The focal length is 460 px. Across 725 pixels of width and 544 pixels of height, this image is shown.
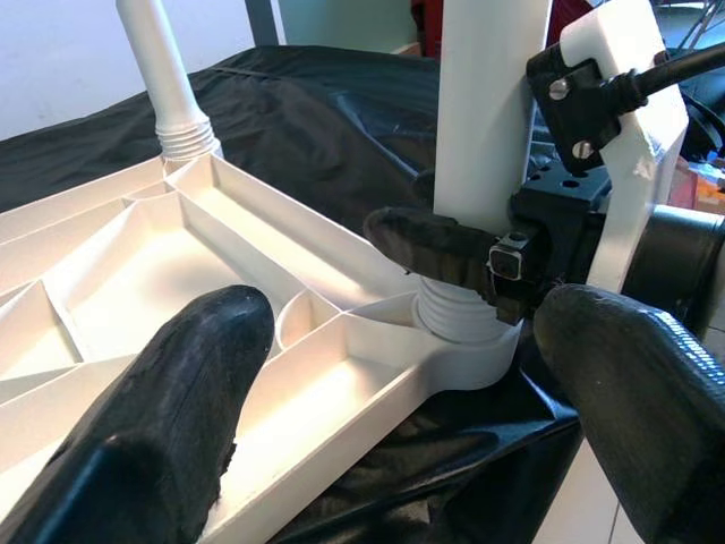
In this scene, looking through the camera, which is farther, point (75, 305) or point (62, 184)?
point (62, 184)

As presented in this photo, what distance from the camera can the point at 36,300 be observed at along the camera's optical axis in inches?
9.70

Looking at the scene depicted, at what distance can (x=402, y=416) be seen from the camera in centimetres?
19.1

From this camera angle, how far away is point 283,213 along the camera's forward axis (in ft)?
0.943

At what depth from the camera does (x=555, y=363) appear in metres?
0.094

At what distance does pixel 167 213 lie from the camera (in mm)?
308

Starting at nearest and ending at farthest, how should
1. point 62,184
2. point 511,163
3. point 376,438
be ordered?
point 511,163, point 376,438, point 62,184

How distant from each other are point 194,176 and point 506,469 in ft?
0.940

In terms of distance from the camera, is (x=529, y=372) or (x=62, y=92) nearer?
(x=529, y=372)

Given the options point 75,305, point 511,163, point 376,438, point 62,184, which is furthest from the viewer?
point 62,184

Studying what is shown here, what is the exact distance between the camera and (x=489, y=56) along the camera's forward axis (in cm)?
12.9

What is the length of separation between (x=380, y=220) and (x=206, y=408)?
11.8 cm

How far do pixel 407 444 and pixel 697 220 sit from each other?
12.9 cm

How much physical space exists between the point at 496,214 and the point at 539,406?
0.299 feet

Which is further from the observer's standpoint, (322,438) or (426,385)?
(426,385)

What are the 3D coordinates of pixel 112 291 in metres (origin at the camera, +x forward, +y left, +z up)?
(0.263, 0.146, -0.011)

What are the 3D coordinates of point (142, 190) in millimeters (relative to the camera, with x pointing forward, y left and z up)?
(324, 159, 58)

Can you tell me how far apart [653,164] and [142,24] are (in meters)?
0.318

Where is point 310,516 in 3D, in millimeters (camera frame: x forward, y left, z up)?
(166, 20, -88)

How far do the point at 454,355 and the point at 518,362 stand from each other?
40 millimetres

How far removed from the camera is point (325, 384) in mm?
195

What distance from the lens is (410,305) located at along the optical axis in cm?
20.5

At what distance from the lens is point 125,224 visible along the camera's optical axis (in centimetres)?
30.5
